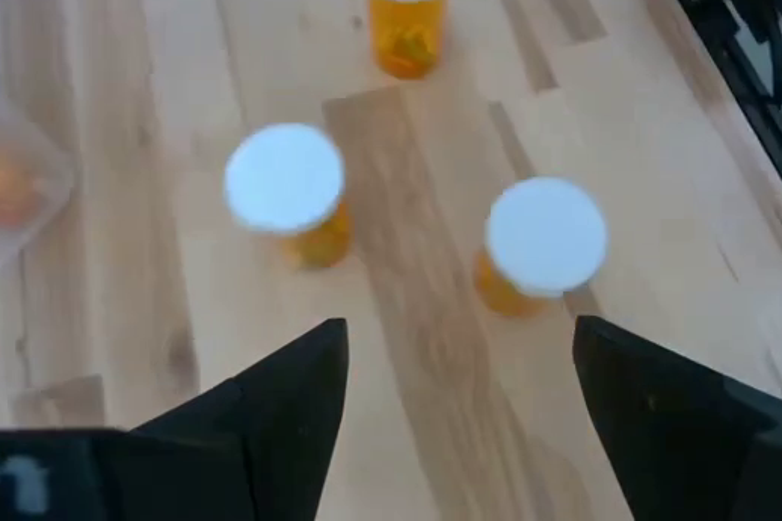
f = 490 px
Compared with the jaws, the white cap @ (547, 234) is off to the right.
To center on the pill bottle @ (406, 17), the arm must translate left.
Measured in the wrist cam image, the pill bottle @ (406, 17)'s vertical distance from the end effector's aim line is 8.2 centimeters up.
